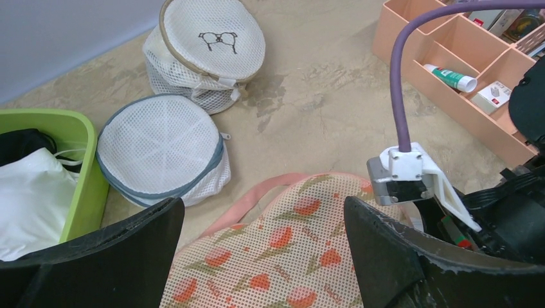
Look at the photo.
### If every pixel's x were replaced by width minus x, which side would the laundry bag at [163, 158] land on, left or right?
Right.

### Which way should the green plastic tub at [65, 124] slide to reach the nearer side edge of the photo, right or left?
Left.

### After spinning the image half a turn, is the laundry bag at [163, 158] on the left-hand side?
No.

